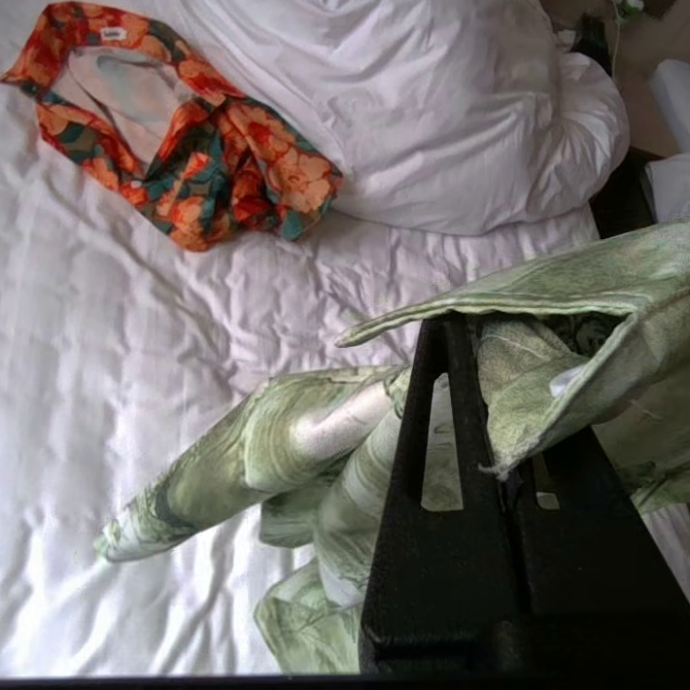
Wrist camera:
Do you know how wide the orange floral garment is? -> 21.7 cm
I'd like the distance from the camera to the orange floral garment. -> 79.1 cm
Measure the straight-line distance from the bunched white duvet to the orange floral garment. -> 34.0 cm
